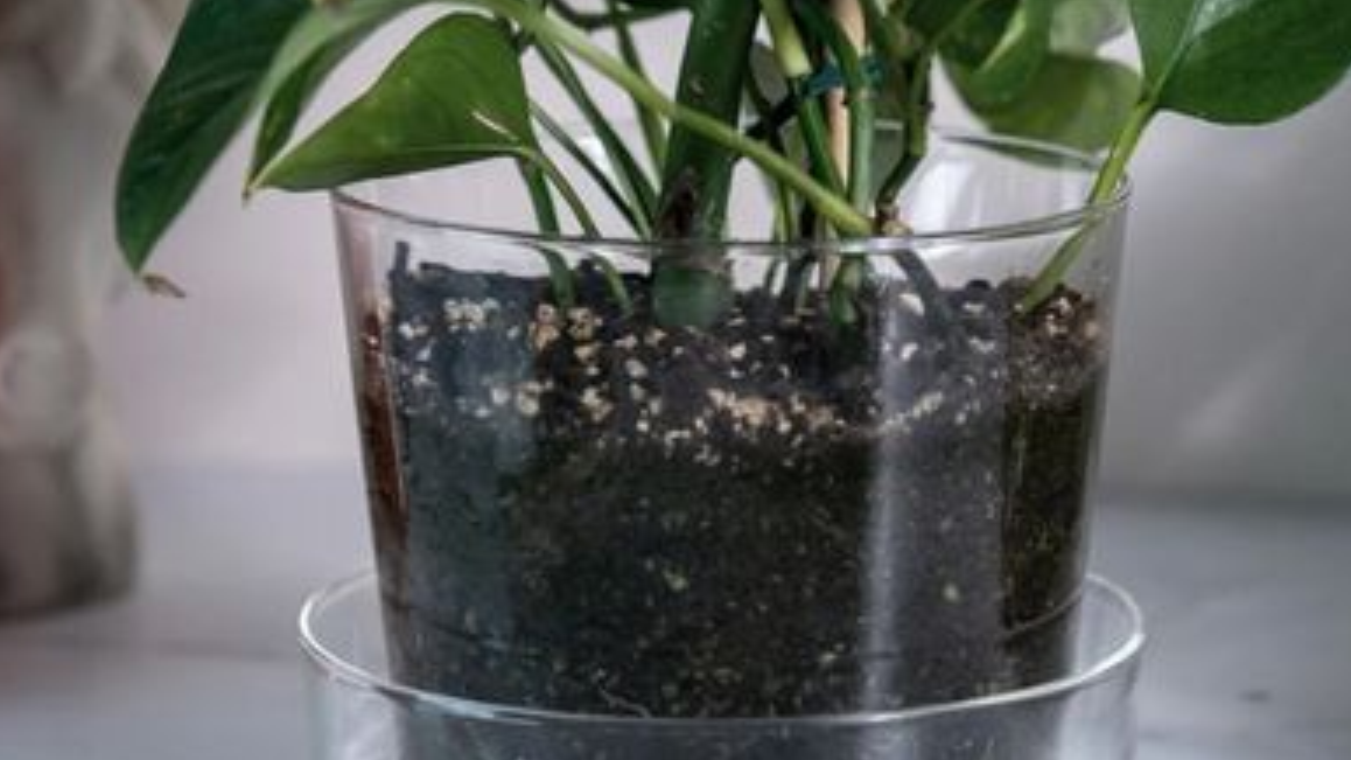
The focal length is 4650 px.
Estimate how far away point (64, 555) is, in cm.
108.0
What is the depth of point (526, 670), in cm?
85.3
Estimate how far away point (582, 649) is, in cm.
84.6
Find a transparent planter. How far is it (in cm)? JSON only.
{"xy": [729, 751], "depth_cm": 84.2}
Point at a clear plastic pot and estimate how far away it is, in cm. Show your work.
Location: (729, 534)
Endpoints: (400, 688), (1107, 351)
Apparent size = √((1107 - 400)² + (688 - 351)²) = 783 px
Actual size ≈ 14.3 cm
Depth = focal length × actual size / apparent size = 4650 × 14.3 / 783 = 84.9 cm
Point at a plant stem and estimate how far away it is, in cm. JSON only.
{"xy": [673, 106], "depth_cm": 82.1}
